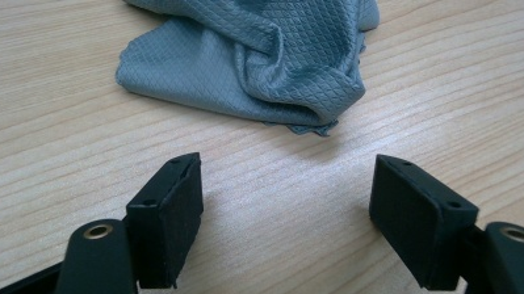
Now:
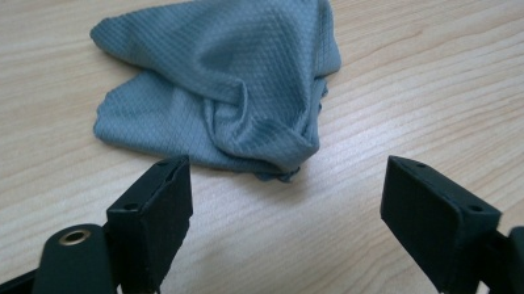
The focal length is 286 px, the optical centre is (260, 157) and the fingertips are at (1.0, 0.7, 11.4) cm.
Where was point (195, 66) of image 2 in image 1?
[227, 3]
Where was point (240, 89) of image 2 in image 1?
[275, 35]
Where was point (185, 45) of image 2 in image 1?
out of view
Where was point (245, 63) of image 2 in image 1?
[280, 6]
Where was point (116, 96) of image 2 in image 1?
[139, 43]
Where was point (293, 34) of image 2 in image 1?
out of view
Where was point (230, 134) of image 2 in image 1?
[265, 78]
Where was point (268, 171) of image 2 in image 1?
[304, 122]
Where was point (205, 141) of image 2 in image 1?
[236, 88]
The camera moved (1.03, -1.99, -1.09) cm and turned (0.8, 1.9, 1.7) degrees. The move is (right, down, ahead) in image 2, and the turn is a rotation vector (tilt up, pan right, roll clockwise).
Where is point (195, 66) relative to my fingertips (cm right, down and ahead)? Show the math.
Match in image 1: (227, 3)
Lens distortion: small
Corrected for the turn = (227, 3) rotated by (-0.8, -1.9, -1.7) degrees = (213, 9)
Parallax in y = 9 - 66 = -57 px
Pixels from centre = 9 - 157 = -148 px
Depth = (focal length × move down - pixels from centre × move ahead) / parallax = (286 × (-1.99) - (-148) × (-1.09)) / (-57) = (-569.14 - 161.32) / (-57) = -730.46 / (-57) = 12.8 cm
Right of the camera = (x - centre x) × depth / focal length = (195 - 260) × 12.8 / 286 = -2.9 cm
Down from the camera = (y - centre y) × depth / focal length = (66 - 157) × 12.8 / 286 = -4.1 cm
From the fingertips = (right, down, depth) - fingertips = (-2.9, -4.1, 12.8) - (1.0, 0.7, 11.4) = (-3.9, -4.8, 1.4) cm
Between the fingers? no
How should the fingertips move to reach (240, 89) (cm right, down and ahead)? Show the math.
Match in image 1: (275, 35)
Lens distortion: small
Corrected for the turn = (275, 35) rotated by (-0.8, -1.9, -1.7) degrees = (262, 40)
Parallax in y = 40 - 89 = -49 px
Pixels from centre = 40 - 157 = -117 px
Depth = (focal length × move down - pixels from centre × move ahead) / parallax = (286 × (-1.99) - (-117) × (-1.09)) / (-49) = (-569.14 - 127.53) / (-49) = -696.67 / (-49) = 14.2 cm
Right of the camera = (x - centre x) × depth / focal length = (240 - 260) × 14.2 / 286 = -1.0 cm
Down from the camera = (y - centre y) × depth / focal length = (89 - 157) × 14.2 / 286 = -3.4 cm
From the fingertips = (right, down, depth) - fingertips = (-1.0, -3.4, 14.2) - (1.0, 0.7, 11.4) = (-2.0, -4.1, 2.8) cm
Between the fingers? no
